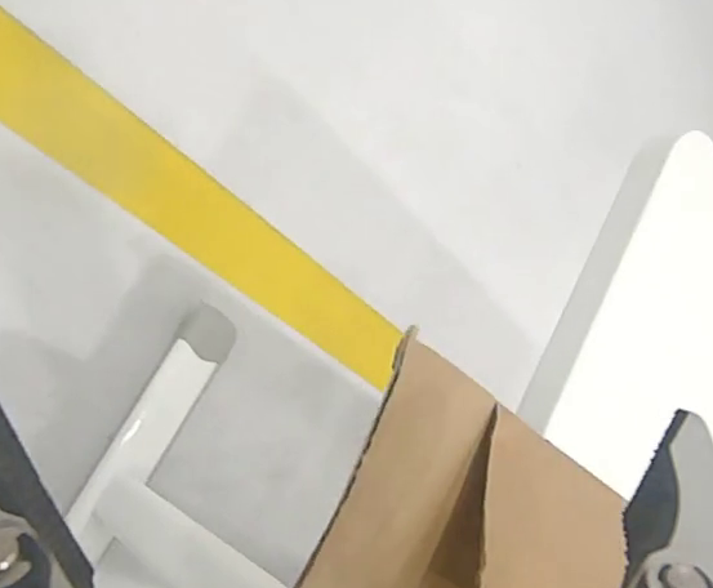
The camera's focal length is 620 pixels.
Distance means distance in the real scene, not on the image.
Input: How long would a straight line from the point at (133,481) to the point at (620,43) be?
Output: About 1275mm
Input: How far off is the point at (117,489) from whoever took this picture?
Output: About 641mm
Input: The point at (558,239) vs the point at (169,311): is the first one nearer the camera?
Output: No
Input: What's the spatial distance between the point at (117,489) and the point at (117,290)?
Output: About 225mm
